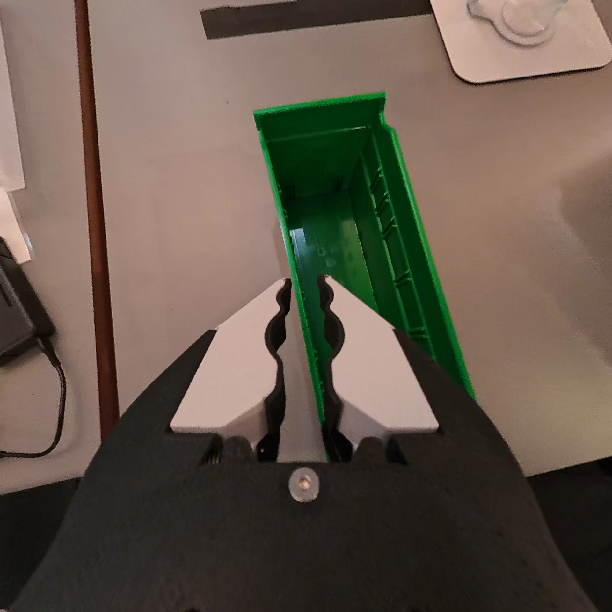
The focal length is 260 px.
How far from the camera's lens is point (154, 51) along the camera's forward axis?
32.3 cm

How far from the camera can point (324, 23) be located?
1.119 feet

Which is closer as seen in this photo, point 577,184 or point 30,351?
point 30,351

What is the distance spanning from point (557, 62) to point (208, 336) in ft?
1.820

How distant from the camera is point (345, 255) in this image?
0.286m

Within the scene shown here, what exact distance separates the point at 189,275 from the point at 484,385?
1.089ft

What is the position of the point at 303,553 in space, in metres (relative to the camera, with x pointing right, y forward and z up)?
(0.000, 0.041, -0.039)

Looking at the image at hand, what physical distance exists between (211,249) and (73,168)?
18.3 centimetres

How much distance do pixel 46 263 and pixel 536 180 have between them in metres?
0.564

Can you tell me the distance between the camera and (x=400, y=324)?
229 mm

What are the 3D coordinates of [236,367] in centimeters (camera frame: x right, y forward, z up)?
(-2.1, 7.9, -1.9)

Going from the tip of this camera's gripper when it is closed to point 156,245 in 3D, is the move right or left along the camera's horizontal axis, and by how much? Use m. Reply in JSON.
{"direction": "left", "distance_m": 0.163}

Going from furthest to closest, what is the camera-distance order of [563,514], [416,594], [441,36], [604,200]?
[441,36] → [604,200] → [563,514] → [416,594]

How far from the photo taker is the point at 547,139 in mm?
323

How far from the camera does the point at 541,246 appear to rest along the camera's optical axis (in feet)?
0.975

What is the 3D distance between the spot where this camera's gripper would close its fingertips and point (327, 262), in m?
0.137

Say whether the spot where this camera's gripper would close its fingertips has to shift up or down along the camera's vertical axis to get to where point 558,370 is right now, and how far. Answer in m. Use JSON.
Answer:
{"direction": "down", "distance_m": 0.084}

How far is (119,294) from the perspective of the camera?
26.9 cm

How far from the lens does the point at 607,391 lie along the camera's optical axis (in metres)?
0.270

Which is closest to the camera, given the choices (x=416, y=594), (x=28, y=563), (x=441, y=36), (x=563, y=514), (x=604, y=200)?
(x=416, y=594)

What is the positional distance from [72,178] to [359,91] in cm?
35.5

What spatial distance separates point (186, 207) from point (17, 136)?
0.208m

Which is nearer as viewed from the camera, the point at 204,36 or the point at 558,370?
the point at 558,370

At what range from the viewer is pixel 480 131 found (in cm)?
32.1

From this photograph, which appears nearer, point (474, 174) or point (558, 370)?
point (558, 370)

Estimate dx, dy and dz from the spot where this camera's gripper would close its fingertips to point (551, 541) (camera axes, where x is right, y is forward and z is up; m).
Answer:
(0.043, -0.106, -0.057)

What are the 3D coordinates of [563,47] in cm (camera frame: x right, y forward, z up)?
(34.5, 34.4, 34.6)
